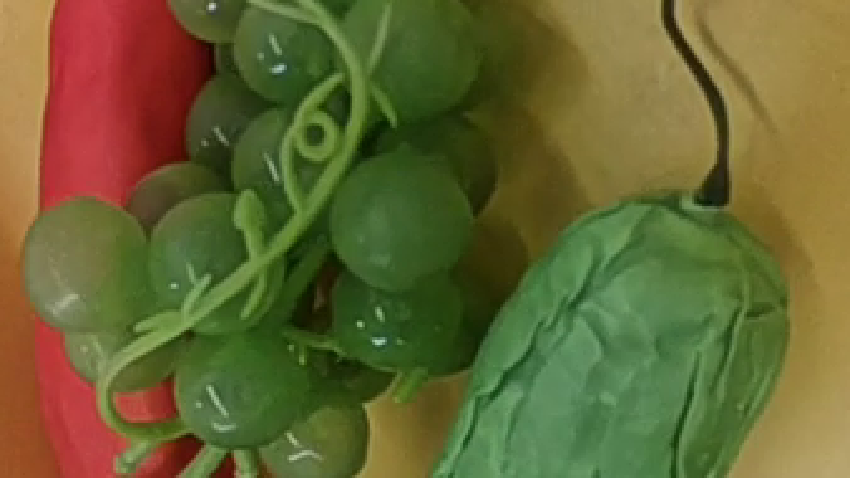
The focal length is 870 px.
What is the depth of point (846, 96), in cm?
12.7
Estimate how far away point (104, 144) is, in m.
0.131
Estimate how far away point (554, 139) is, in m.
0.142
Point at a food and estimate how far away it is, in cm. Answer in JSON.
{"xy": [627, 366], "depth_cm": 10.1}
